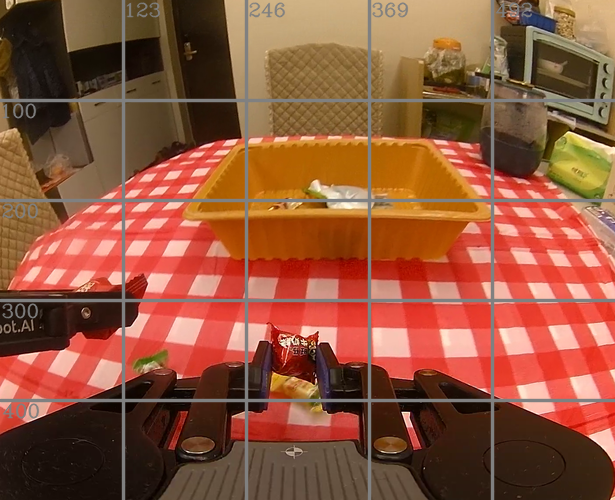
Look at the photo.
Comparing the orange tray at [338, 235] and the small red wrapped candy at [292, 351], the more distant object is the orange tray.
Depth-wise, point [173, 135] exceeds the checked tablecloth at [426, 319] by 2712 millimeters.
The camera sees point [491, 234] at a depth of 343 millimeters.
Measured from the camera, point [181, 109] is 2917 millimeters away.
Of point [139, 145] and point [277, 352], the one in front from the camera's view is point [277, 352].
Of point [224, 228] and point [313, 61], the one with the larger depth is point [313, 61].
